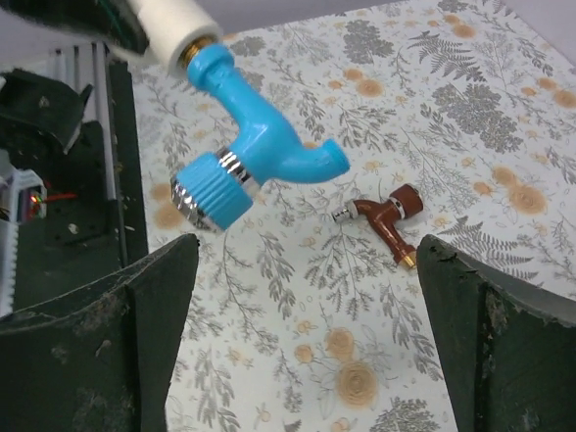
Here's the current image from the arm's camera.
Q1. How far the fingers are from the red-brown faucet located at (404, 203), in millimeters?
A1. 318 mm

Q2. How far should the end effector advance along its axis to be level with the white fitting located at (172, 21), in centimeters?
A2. 10.9 cm

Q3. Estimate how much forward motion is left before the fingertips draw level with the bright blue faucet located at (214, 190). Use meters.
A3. 0.039 m

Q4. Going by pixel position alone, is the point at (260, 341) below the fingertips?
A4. yes

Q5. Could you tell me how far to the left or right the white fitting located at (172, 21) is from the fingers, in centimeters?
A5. left: 6.6 cm

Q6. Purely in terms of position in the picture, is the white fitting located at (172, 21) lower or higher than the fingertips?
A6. higher

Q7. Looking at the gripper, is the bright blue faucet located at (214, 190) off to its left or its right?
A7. left

